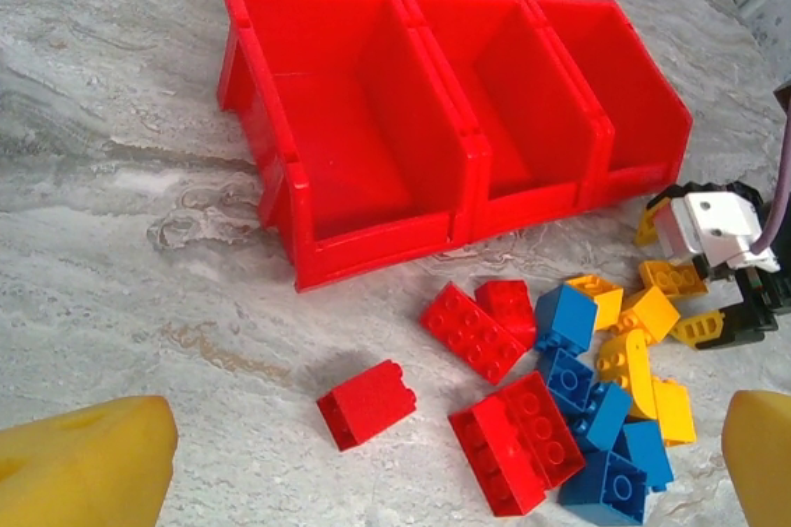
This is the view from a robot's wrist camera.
Using top-left origin pixel coordinates, which of the yellow brick seen at <597, 288> or the blue lego seen at <607, 494> has the minimum vertical coordinate?
The yellow brick
Suppose a fan blew on the yellow brick seen at <597, 288> from the side that faces the centre of the picture. Which way would it get pushed, right or left?
Right
In the camera's view, would moving the gripper a little to the left bring it sideways nearer to the blue brick seen at <563, 312>?
No
